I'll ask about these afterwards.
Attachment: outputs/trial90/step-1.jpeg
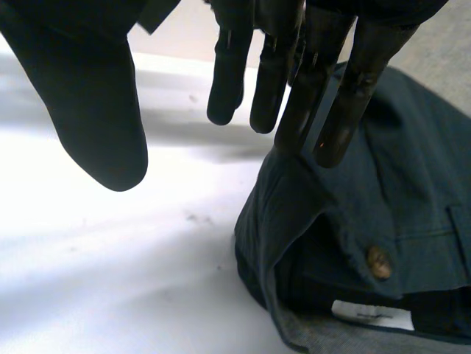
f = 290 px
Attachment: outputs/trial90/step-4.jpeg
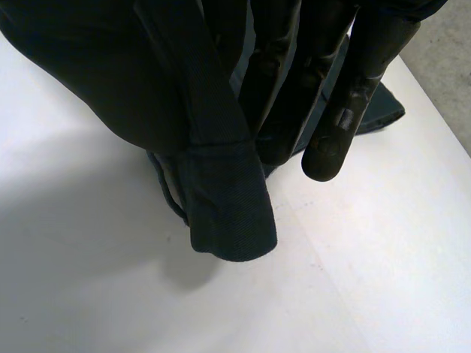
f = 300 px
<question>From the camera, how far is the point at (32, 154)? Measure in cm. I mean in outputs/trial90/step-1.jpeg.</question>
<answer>The range from the camera to the point at (32, 154) is 40.4 centimeters.</answer>
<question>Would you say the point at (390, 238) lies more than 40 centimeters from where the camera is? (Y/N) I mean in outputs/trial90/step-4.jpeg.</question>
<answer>N</answer>
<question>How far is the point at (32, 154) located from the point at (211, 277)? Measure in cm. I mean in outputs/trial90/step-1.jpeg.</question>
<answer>From the point at (32, 154) to the point at (211, 277) it is 30.5 centimeters.</answer>
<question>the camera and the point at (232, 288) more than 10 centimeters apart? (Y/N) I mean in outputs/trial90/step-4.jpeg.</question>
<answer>Y</answer>
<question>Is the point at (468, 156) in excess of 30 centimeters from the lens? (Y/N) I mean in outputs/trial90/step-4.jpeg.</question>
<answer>Y</answer>
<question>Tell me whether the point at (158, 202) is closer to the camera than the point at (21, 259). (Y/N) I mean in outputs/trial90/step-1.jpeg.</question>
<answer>N</answer>
